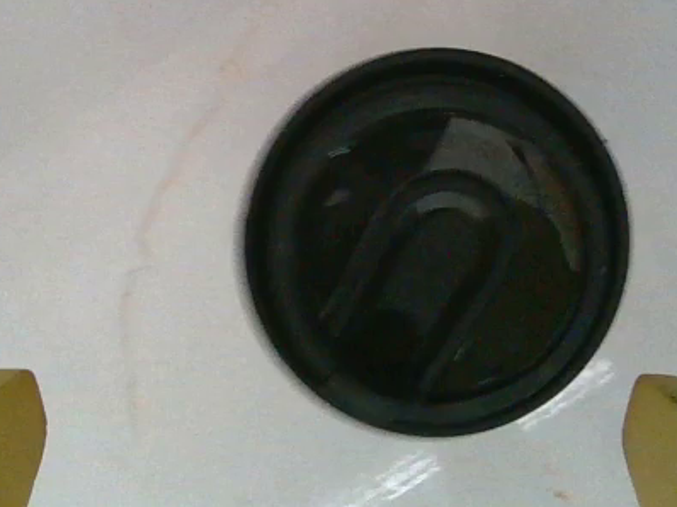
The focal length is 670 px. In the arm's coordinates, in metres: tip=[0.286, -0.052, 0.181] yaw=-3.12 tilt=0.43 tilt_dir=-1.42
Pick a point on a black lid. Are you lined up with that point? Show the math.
Black lid: pixel (434, 244)
Going straight down, the gripper lands at: (347, 315)
Gap right in the image ≈ 0.018 m
Gap up in the image ≈ 0.016 m
Image right, in the arm's axes = (cos(yaw), sin(yaw)) = (cos(-3.12), sin(-3.12)) = (-1.000, -0.022)
Image up, in the arm's axes = (-sin(yaw), cos(yaw)) = (0.022, -1.000)
Move = gap right × image right + gap up × image up = 0.018 × (-1.000, -0.022) + 0.016 × (0.022, -1.000) = (-0.018, -0.016) m
Target = tip + move = (0.286, -0.052) + (-0.018, -0.016) = (0.268, -0.068) m
Length of the move = √((-0.018)² + (-0.016)²) = 0.024 m
Lined up (within 0.02 m)? 0.024 ≥ 0.02, so no
